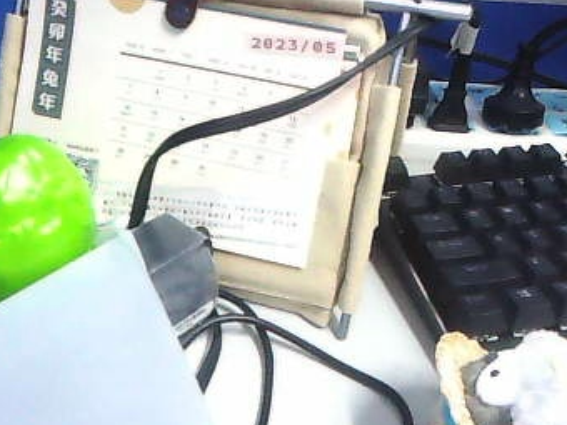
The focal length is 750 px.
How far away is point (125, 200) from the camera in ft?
1.235

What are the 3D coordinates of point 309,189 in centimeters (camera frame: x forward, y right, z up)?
(35.4, 1.2, 1.1)

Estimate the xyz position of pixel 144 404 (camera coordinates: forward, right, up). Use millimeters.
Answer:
(256, -46, -63)

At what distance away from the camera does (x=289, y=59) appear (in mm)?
345

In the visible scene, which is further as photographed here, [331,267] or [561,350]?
[331,267]

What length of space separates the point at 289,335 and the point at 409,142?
6.73 inches

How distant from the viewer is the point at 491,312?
0.341m

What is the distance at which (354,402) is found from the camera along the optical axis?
335mm

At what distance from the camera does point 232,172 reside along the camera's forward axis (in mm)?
360

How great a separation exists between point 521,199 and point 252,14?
175 millimetres

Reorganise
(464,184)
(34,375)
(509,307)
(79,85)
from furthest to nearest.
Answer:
(464,184), (79,85), (509,307), (34,375)

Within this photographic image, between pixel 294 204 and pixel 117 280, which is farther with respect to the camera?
pixel 294 204

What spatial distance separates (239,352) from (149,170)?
3.70 inches

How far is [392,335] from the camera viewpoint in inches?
14.60

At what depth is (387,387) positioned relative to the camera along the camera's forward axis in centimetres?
33.7

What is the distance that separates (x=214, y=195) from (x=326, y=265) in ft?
0.207

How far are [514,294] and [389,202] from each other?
8.8cm

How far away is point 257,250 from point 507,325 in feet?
0.390

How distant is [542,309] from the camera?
0.346 metres

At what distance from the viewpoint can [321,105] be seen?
13.56 inches

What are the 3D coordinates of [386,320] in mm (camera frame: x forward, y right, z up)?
(379, 51, -53)

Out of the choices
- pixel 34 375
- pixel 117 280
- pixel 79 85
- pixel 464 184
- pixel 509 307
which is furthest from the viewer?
pixel 464 184

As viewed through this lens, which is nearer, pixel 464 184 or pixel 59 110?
pixel 59 110
